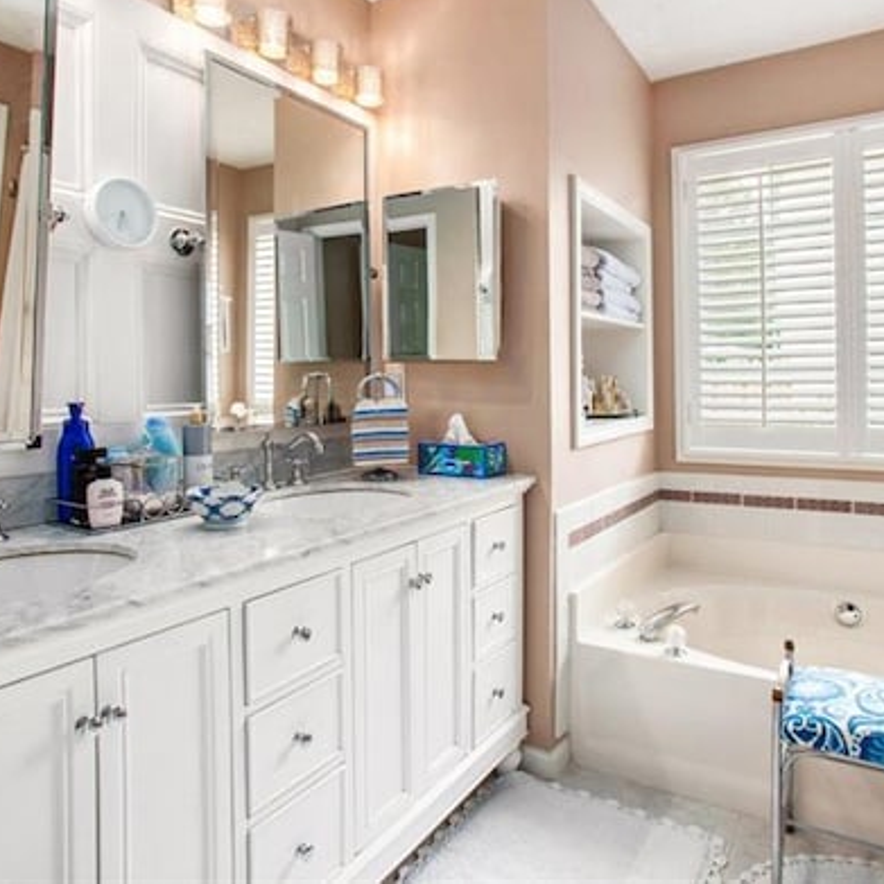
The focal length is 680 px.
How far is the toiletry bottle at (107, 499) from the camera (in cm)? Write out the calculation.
Endpoints: (104, 476), (104, 529)
Actual size ~ 11.2 cm
Apparent size = 529 - 476 = 53 px
Distance = focal length * actual size / apparent size = 680 * 11.2 / 53 = 143.7 cm
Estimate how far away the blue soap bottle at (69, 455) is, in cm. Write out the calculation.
Endpoints: (84, 403), (59, 521)
Actual size ~ 26.3 cm
Apparent size = sqrt((84 - 59)**2 + (521 - 403)**2) = 121 px
Distance = focal length * actual size / apparent size = 680 * 26.3 / 121 = 147.8 cm
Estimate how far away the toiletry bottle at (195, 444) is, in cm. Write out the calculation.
Endpoints: (195, 409), (199, 486)
Actual size ~ 19.8 cm
Apparent size = sqrt((199 - 195)**2 + (486 - 409)**2) = 77 px
Distance = focal length * actual size / apparent size = 680 * 19.8 / 77 = 174.9 cm
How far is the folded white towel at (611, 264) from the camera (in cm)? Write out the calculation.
Endpoints: (581, 253), (640, 277)
Actual size ~ 24.6 cm
Apparent size = sqrt((640 - 581)**2 + (277 - 253)**2) = 64 px
Distance = focal length * actual size / apparent size = 680 * 24.6 / 64 = 261.4 cm
